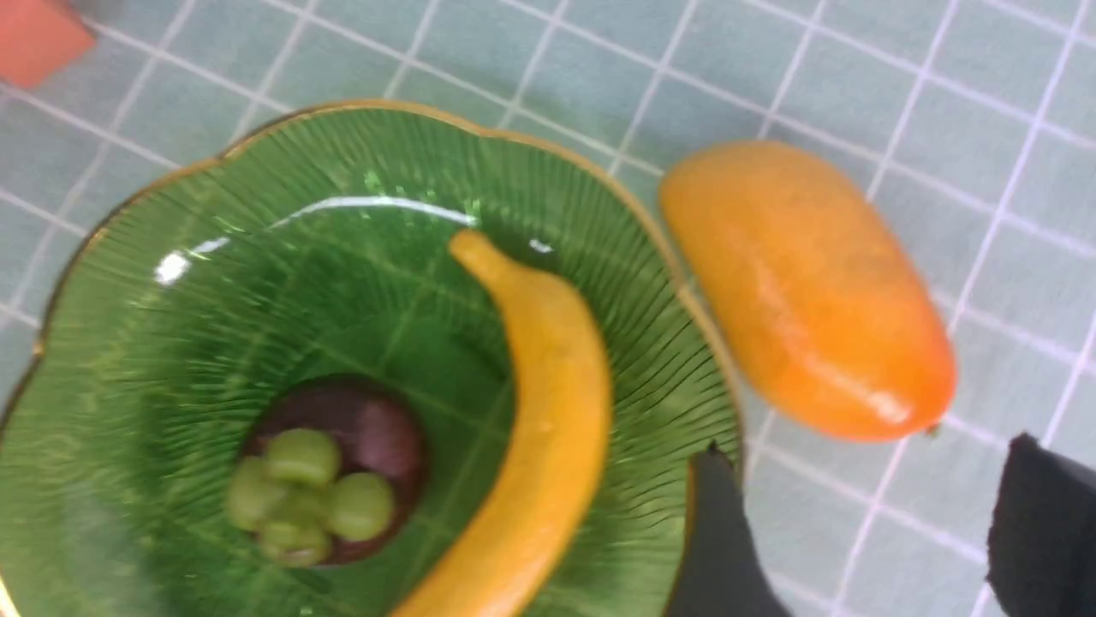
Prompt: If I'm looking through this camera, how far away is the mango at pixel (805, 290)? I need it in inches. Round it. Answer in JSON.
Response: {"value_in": 10}

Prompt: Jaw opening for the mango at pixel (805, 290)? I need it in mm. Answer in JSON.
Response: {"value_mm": 66}

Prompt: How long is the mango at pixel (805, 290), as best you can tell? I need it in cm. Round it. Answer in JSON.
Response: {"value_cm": 11}

